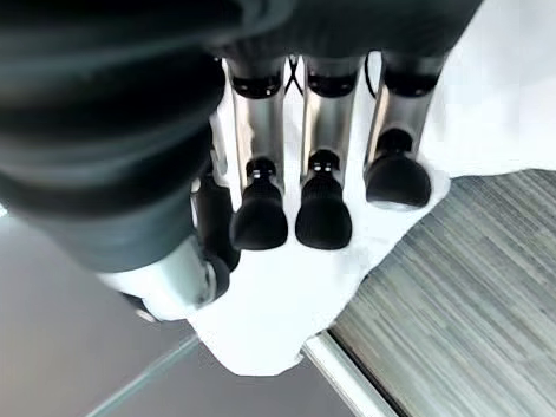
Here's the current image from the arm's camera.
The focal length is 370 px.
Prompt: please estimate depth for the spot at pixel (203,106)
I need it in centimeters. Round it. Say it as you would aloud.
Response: Eleven centimetres

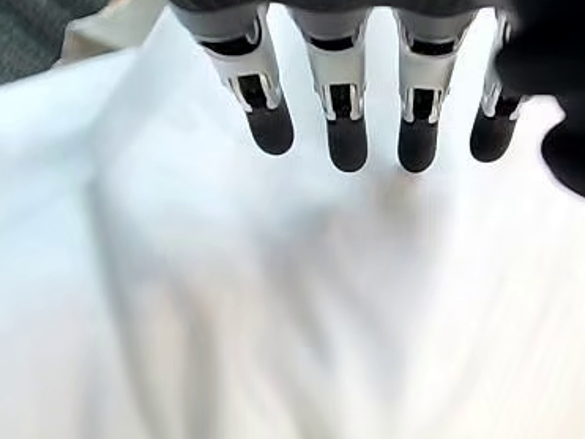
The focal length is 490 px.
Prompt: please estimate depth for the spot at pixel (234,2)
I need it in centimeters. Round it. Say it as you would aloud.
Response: Ten centimetres

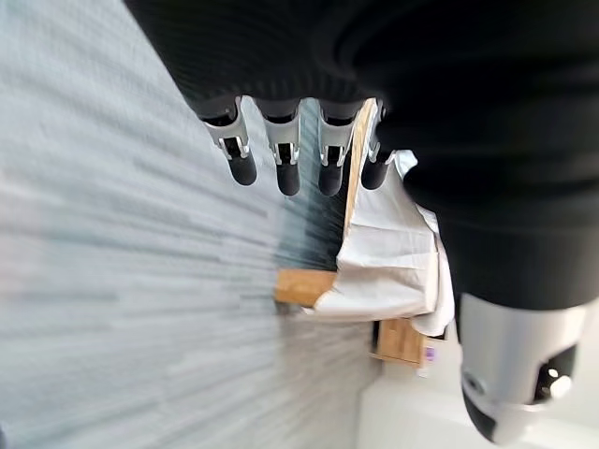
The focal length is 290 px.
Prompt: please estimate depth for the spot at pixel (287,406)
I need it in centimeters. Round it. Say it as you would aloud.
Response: One hundred eighteen centimetres

